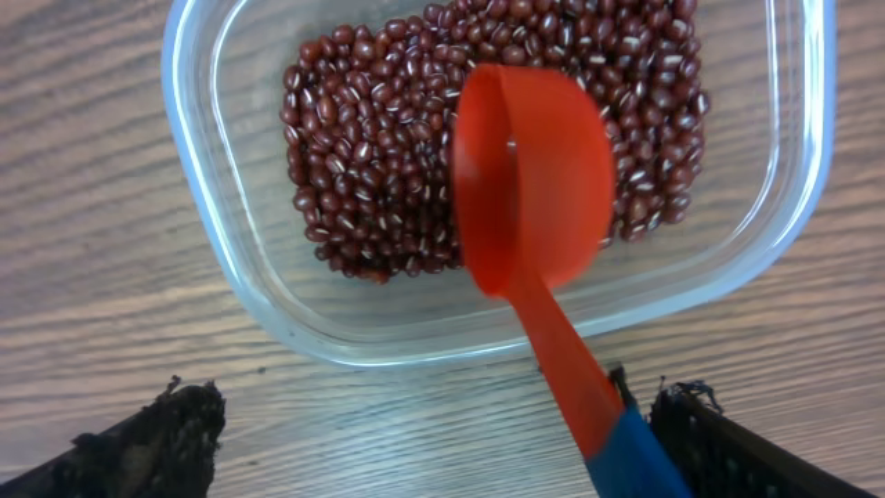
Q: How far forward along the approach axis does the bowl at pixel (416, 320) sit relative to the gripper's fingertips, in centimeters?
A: Close to 9.6 centimeters.
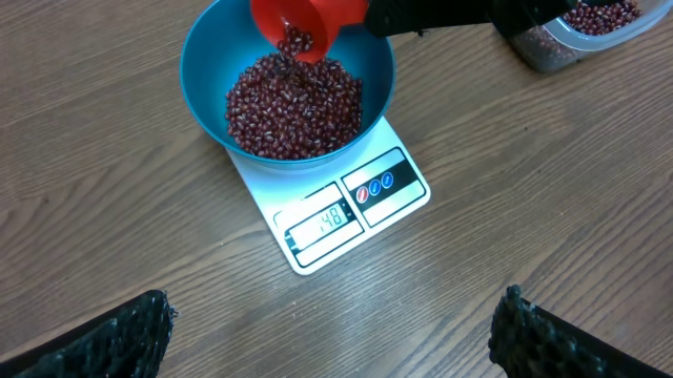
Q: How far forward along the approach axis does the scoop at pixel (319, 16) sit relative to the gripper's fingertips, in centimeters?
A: Close to 18.7 centimeters.
